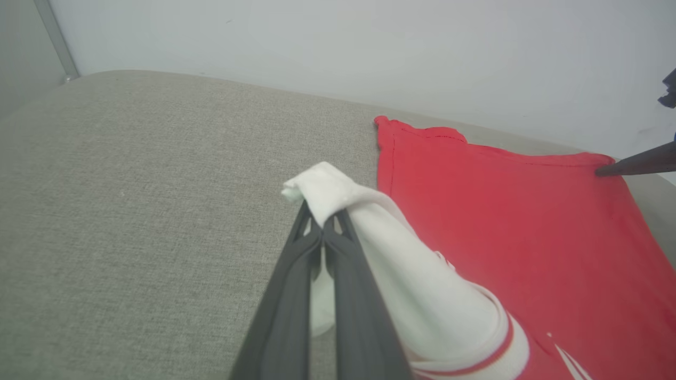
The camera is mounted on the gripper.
**Farther one, point <549, 123> or point <212, 55>?**
Point <549, 123>.

**Depth estimate for point <233, 206>, please.**
216 millimetres.

**Estimate depth: the pale wall seen at <369, 46>.**
513 millimetres.

**Does point <587, 357> lie beyond 87 millimetres of the camera?**
Yes.

